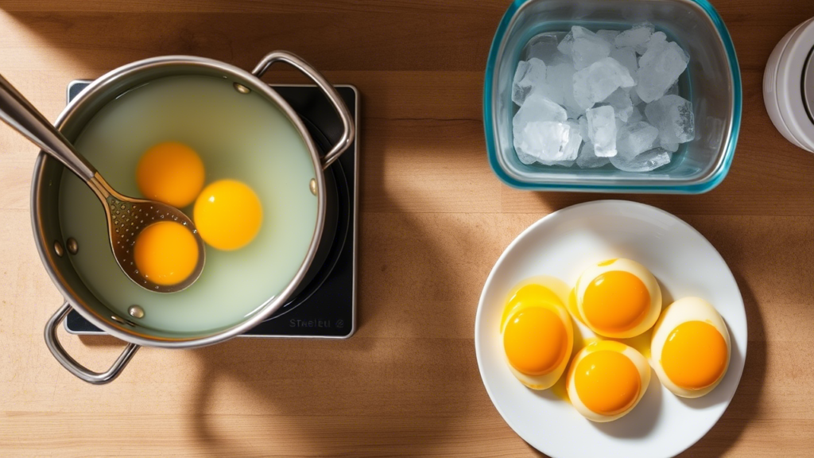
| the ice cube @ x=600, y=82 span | 1.6 inches |
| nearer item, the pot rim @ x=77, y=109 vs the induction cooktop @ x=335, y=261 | the pot rim |
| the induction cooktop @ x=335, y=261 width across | 7.6 inches |
